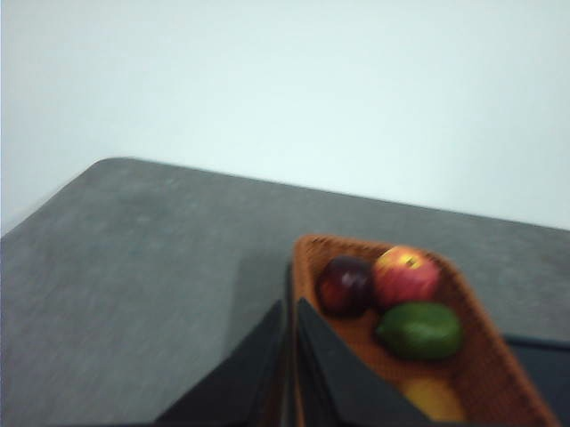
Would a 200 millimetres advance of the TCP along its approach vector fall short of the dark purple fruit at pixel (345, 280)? yes
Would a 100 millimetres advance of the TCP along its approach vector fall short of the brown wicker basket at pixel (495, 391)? yes
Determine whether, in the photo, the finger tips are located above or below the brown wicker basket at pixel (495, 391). The finger tips appear above the brown wicker basket at pixel (495, 391) in the photo.
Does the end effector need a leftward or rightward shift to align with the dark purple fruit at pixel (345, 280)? I'd say right.
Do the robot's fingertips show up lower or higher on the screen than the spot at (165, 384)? The robot's fingertips are higher in the camera image.
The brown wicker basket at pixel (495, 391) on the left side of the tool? no
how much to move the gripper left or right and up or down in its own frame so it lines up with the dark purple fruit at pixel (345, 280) You'd move 54 millimetres to the right and 140 millimetres down.
